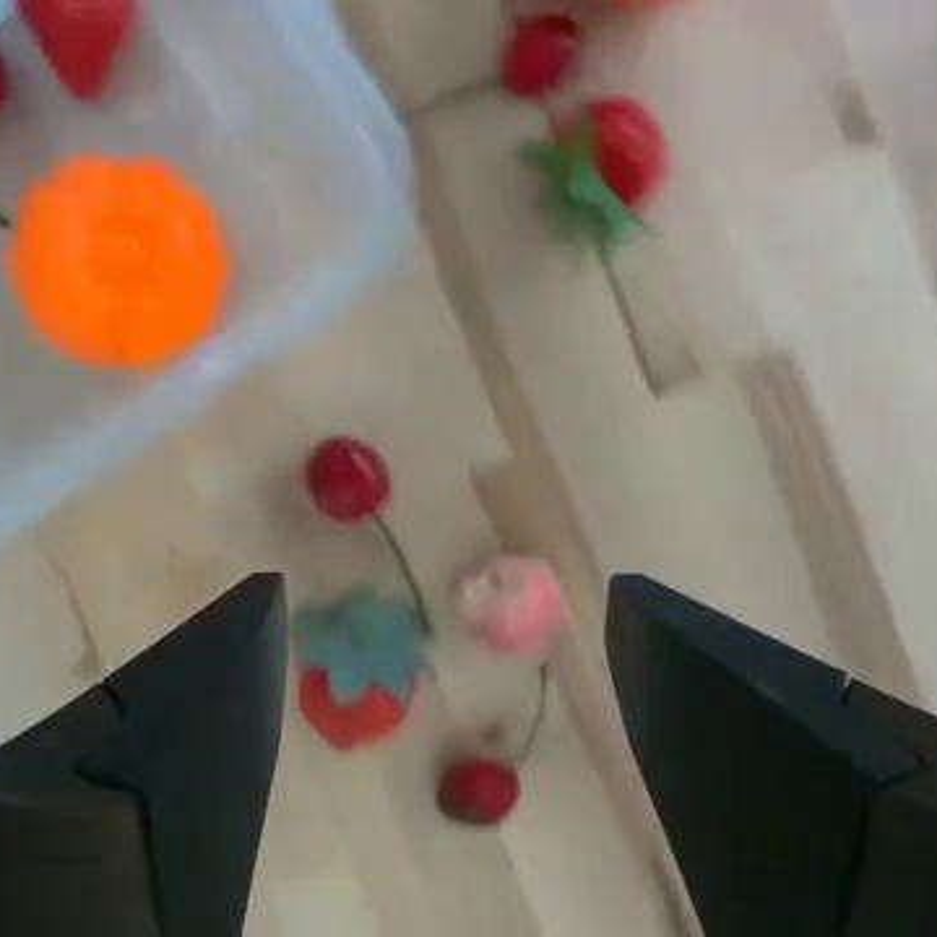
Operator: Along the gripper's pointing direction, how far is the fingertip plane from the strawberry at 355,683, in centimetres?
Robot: The strawberry at 355,683 is 8.6 centimetres ahead.
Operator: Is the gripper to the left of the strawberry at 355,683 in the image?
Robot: No.
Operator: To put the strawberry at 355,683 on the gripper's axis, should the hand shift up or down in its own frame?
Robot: It's down.
